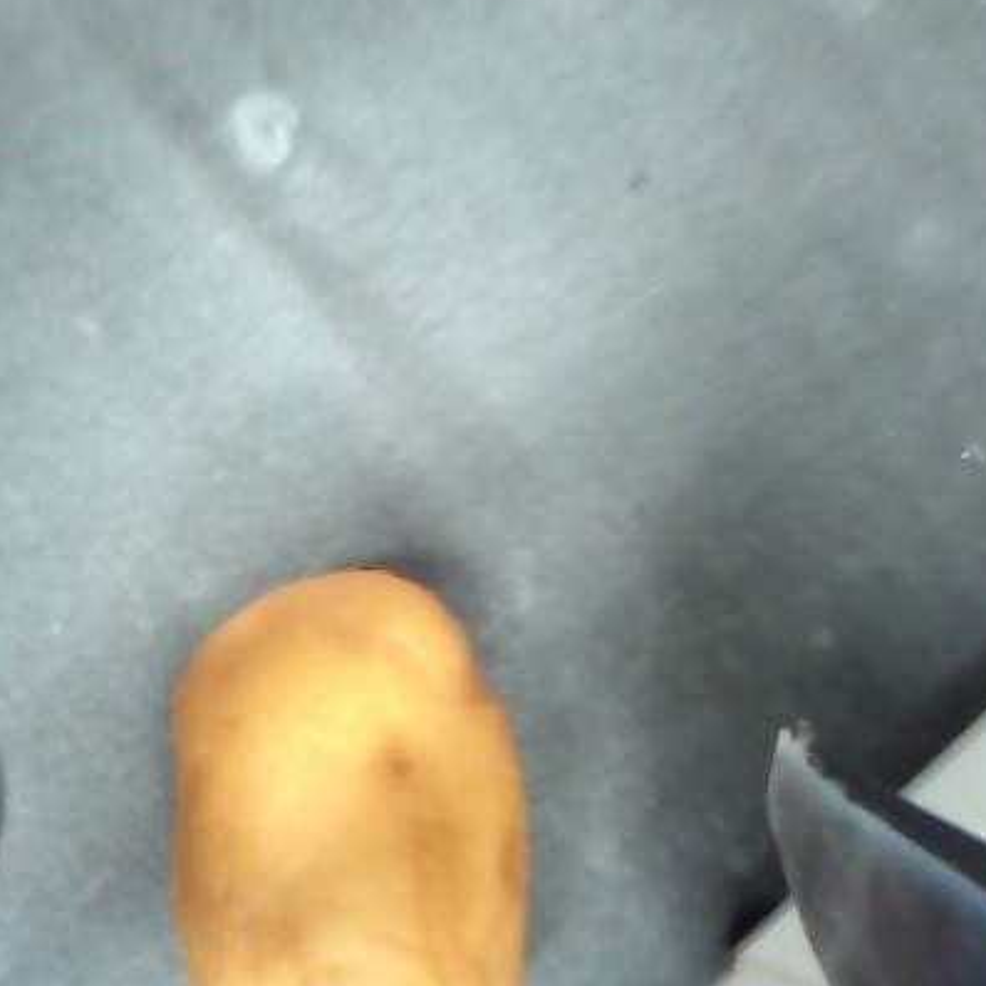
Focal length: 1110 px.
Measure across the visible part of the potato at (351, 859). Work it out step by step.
Actual span ~ 5.7 cm
Edges: (174, 859), (526, 859)
Span in the image = 526 - 174 = 352 px
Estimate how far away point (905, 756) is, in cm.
26.6
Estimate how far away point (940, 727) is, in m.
0.27
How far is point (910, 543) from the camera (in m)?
0.27
